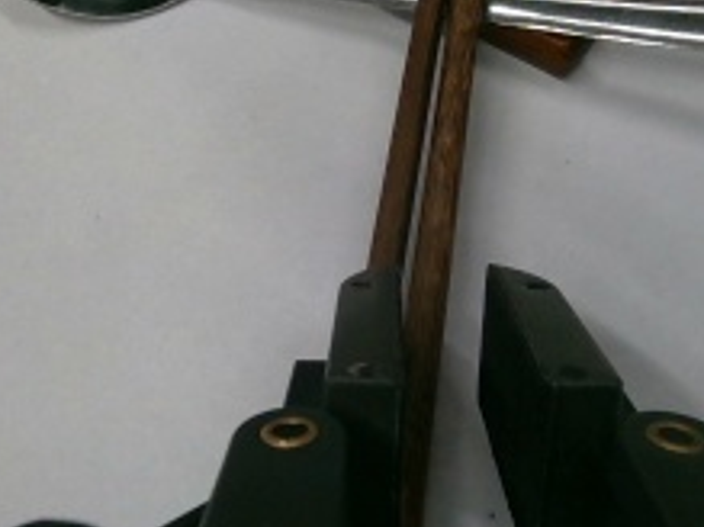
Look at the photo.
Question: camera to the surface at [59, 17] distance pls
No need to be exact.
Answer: Approx. 16 cm

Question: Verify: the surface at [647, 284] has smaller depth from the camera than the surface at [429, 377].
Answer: Nope

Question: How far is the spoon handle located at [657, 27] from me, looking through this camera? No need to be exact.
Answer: Approx. 12 cm

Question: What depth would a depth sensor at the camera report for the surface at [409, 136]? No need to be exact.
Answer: Approx. 12 cm

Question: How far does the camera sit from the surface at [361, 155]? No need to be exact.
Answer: Approx. 14 cm

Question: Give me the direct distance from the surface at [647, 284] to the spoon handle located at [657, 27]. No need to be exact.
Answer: Approx. 5 cm

